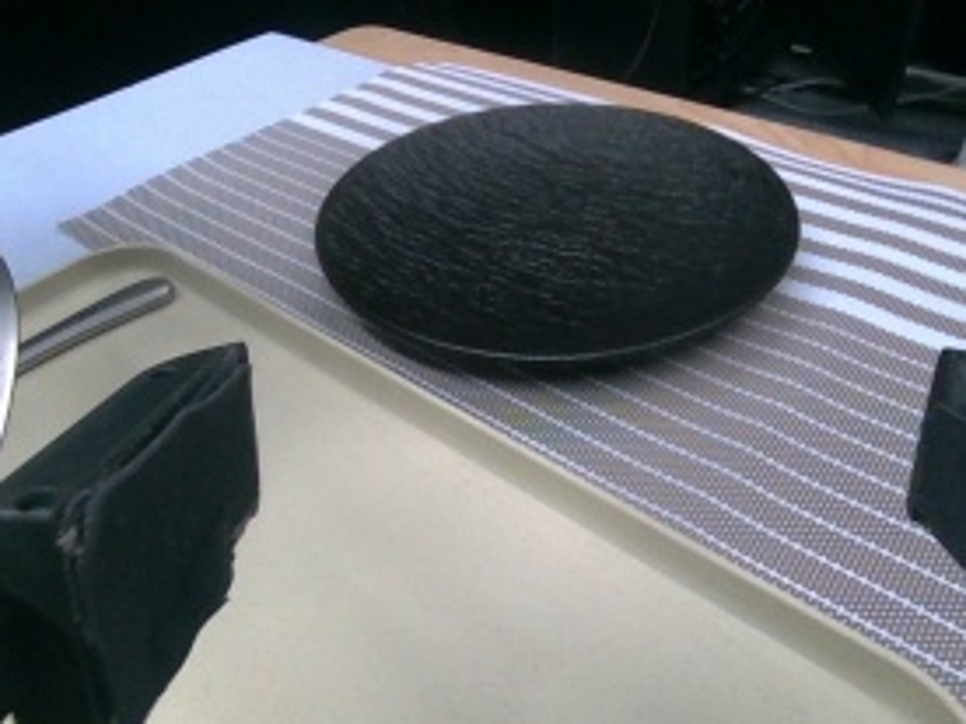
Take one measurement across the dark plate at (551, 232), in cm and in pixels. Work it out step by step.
Real span: about 20.0 cm
Edge pixels: (316, 236), (796, 236)
Span in pixels = 796 - 316 = 480 px
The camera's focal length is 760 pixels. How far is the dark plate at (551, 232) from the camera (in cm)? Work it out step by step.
Depth = focal length * real span / span in pixels = 760 * 20.0 / 480 = 31.7 cm
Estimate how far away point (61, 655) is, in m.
0.061
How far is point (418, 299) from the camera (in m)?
0.303
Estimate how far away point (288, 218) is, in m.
0.383
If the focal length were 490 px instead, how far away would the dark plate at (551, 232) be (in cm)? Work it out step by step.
Depth = focal length * real span / span in pixels = 490 * 20.0 / 480 = 20.4 cm
